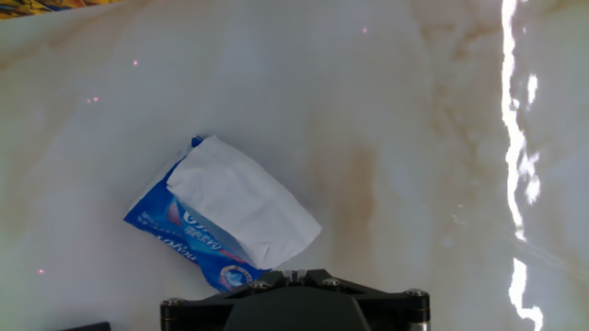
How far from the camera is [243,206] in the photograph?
36.8cm

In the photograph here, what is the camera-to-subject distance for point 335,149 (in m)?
0.425

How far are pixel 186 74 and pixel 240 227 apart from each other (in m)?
0.157

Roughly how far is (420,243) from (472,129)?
133mm

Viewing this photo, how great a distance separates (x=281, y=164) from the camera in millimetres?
420

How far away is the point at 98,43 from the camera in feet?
1.263

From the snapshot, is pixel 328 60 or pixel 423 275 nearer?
pixel 328 60

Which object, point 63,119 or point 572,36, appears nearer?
point 63,119

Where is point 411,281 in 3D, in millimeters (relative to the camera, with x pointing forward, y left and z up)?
(456, -124, -121)

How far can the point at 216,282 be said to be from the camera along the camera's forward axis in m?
0.390

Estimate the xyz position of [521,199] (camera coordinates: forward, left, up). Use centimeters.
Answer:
(45.6, -24.4, -3.1)

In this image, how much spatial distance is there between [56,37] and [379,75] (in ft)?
1.004

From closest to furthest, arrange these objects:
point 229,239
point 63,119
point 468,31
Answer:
1. point 229,239
2. point 63,119
3. point 468,31

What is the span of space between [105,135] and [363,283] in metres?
0.302

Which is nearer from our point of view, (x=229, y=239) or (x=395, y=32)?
(x=229, y=239)

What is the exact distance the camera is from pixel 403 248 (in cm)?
44.9

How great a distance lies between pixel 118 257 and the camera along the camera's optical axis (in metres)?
0.415

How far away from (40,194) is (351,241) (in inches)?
12.20

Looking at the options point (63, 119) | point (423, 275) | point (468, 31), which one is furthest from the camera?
point (423, 275)

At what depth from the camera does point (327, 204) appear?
43.2 centimetres

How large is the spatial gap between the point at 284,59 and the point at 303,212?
0.494 ft

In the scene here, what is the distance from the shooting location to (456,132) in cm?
43.6

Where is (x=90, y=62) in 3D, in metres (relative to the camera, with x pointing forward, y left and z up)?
(0.386, 0.192, 0.101)
